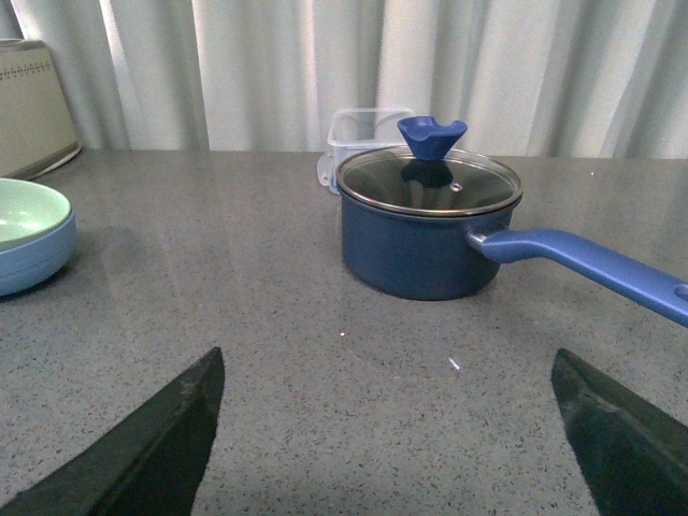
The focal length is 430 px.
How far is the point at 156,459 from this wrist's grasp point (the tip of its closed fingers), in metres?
0.05

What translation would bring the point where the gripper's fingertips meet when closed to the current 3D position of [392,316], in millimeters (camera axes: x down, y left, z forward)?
(23, -34, 268)

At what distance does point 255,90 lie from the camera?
0.75 metres

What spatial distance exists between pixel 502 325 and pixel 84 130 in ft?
2.65

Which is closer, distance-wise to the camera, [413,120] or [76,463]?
[76,463]

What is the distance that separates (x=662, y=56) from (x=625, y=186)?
0.863 ft

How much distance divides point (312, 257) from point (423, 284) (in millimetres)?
132

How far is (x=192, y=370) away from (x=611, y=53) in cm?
83.2

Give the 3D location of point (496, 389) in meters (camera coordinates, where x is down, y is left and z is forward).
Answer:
(0.088, -0.106, 0.297)

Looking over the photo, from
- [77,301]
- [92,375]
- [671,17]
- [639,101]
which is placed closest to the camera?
[92,375]

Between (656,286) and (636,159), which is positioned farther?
(636,159)

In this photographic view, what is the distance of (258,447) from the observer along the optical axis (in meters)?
0.26

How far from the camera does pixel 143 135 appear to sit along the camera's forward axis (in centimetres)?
79.2

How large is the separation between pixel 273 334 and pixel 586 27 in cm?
70.8

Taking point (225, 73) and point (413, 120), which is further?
point (225, 73)

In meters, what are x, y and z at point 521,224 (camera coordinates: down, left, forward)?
(-0.048, -0.219, 0.527)

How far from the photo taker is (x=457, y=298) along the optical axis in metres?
0.39

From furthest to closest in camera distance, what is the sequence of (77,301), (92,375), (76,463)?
(77,301), (92,375), (76,463)

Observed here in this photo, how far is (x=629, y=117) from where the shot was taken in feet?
2.43

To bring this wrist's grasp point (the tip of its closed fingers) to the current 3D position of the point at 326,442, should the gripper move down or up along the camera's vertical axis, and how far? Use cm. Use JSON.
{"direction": "down", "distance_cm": 8.7}

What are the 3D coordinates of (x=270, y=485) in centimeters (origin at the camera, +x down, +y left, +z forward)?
(12.4, 4.2, 23.8)

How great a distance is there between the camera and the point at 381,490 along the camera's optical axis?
9.27 inches

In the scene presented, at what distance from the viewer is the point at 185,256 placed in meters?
0.46

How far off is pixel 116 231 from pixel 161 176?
0.19 m

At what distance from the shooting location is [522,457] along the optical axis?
0.828 feet

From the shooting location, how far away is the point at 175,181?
65.3 cm

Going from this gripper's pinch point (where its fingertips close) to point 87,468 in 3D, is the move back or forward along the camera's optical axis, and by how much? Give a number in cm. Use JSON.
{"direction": "back", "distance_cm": 3.7}
